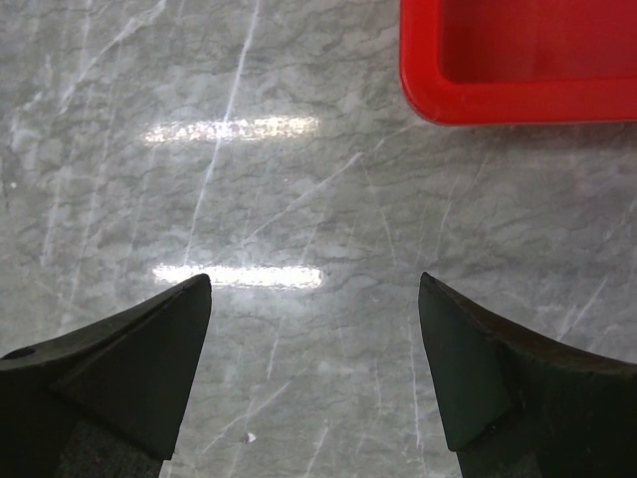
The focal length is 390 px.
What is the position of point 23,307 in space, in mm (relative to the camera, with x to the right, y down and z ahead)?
(-229, 53, 292)

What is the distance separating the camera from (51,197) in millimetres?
270

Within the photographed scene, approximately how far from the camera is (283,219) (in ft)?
0.79

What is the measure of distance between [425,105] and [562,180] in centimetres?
11.4

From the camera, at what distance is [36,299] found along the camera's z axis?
0.946 feet

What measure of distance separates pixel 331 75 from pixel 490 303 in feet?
0.52

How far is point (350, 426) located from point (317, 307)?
85mm

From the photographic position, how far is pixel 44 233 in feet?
0.91

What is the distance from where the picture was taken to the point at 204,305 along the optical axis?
142mm

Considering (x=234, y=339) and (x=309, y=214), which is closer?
(x=309, y=214)

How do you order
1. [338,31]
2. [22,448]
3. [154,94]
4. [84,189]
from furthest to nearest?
[84,189] > [154,94] > [338,31] > [22,448]

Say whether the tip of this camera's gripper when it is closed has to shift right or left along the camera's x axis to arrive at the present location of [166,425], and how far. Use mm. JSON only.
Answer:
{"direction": "left", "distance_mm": 40}

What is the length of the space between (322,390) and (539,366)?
0.685 feet

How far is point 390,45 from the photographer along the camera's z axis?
0.690ft

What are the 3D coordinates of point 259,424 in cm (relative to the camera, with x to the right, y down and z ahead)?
(-4.7, 13.0, 27.0)

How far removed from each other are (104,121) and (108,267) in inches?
3.85

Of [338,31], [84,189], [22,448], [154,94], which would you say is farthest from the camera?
[84,189]

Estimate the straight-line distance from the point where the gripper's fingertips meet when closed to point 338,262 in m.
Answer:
0.09

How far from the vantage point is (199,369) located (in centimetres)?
27.2

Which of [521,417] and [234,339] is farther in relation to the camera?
[234,339]

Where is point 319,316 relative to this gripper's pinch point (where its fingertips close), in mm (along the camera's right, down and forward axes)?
(1, 31, 97)

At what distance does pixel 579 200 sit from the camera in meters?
0.21

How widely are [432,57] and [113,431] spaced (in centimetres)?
14.3

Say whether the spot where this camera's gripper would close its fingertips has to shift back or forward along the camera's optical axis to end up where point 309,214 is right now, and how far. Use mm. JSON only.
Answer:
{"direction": "forward", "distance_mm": 87}

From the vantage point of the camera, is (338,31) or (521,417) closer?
(521,417)

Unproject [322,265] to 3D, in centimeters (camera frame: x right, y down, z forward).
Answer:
(-0.2, 1.7, 24.0)

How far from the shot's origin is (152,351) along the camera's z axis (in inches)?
3.94
